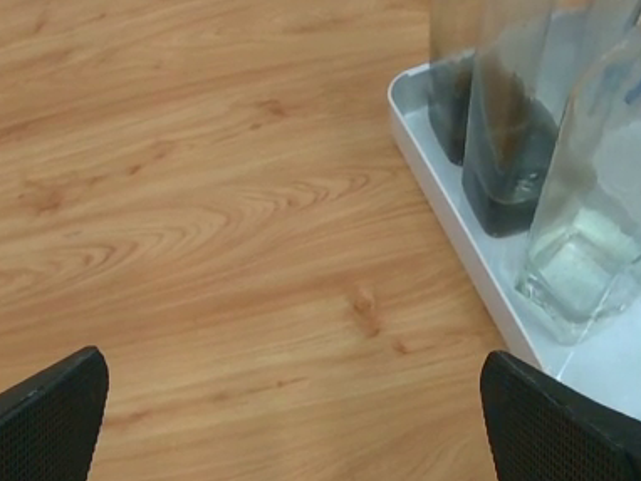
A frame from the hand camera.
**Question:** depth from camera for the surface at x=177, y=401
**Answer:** Around 40.0 cm.

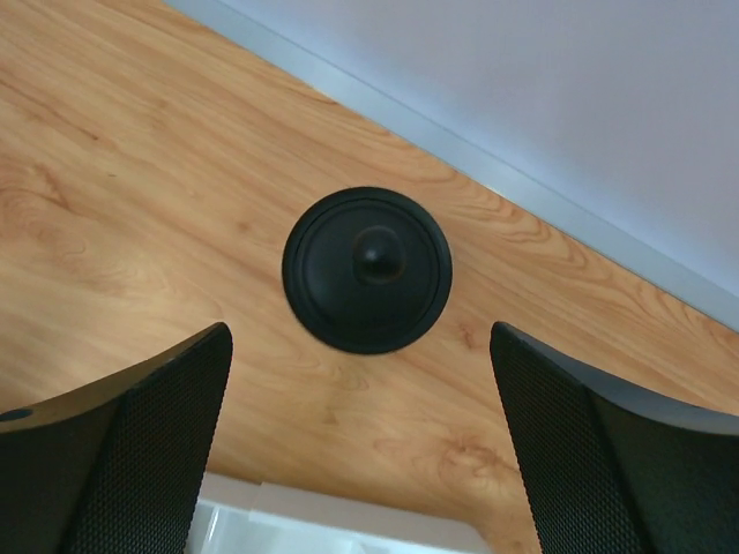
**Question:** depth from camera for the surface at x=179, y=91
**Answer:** Around 27.2 cm.

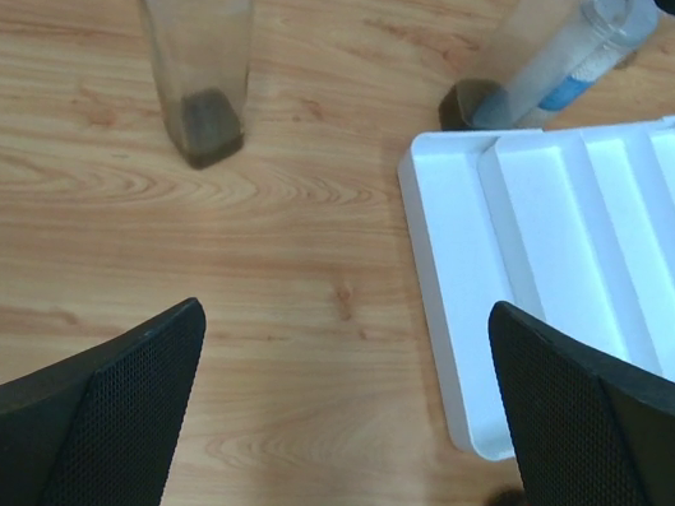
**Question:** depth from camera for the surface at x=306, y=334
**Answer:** Around 40.7 cm.

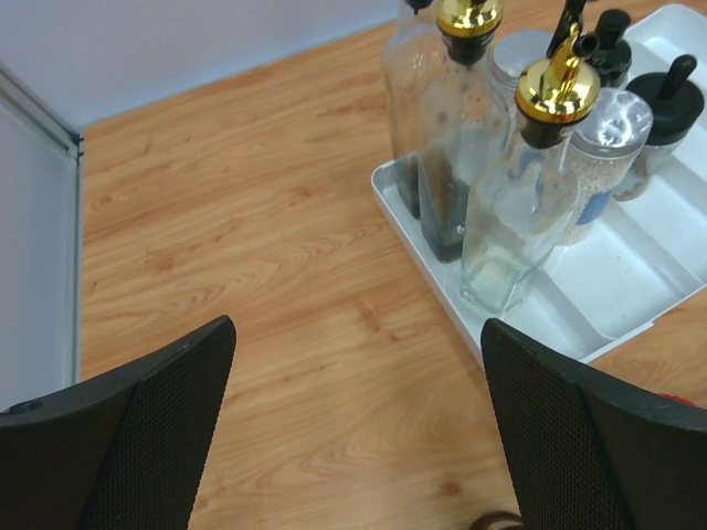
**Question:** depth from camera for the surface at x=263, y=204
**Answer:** Around 52.0 cm.

